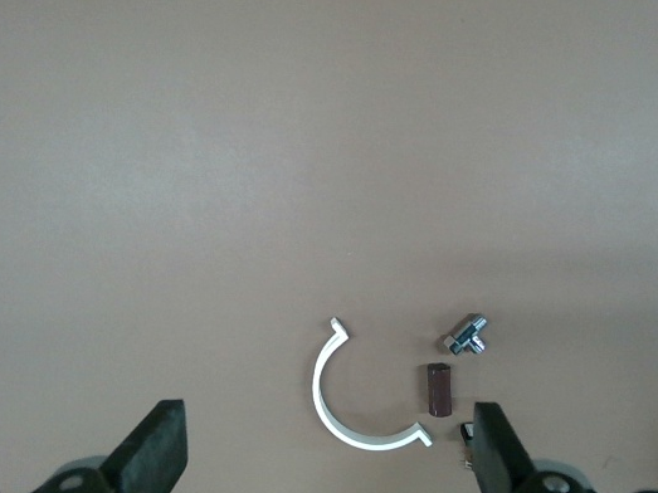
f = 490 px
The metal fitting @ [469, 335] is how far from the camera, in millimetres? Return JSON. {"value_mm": 599}
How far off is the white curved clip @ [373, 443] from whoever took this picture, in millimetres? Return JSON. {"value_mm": 614}
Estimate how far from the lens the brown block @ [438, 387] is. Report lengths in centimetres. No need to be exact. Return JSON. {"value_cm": 60}
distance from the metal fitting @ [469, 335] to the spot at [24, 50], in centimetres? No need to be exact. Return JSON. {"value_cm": 64}
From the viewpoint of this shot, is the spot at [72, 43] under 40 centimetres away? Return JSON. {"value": false}
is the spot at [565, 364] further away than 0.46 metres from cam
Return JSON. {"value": true}
